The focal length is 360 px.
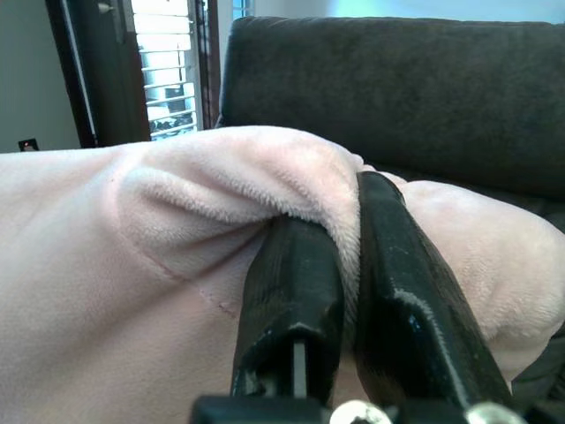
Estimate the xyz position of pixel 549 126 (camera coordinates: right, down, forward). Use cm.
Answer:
(32.0, -9.1, 42.5)

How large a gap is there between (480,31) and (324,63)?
214mm

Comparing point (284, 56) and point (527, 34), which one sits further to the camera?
point (284, 56)

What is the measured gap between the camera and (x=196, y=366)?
0.292 ft

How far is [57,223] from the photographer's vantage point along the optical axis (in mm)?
92

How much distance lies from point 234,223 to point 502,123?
18.95 inches

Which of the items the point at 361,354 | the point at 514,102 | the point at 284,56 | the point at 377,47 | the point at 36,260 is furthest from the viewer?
the point at 284,56

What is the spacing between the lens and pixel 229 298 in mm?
84

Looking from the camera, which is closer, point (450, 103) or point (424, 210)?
point (424, 210)

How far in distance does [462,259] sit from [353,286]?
31mm

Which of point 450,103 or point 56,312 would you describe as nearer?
point 56,312

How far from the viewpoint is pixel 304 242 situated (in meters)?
0.06

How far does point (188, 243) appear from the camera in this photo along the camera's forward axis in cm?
7.7

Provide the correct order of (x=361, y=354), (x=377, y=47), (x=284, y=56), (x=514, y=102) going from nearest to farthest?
(x=361, y=354), (x=514, y=102), (x=377, y=47), (x=284, y=56)

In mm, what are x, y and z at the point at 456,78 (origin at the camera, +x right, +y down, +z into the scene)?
(228, -163, 465)

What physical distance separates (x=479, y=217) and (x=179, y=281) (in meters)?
0.07

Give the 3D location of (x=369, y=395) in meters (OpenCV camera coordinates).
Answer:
(0.016, 0.036, 0.066)

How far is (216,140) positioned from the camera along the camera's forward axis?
0.08 meters

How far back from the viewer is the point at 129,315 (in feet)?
0.28

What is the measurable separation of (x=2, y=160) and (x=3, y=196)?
22mm

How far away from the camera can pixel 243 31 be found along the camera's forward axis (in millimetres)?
665

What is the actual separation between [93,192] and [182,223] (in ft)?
0.10

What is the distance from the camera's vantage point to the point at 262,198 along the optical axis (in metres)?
0.07
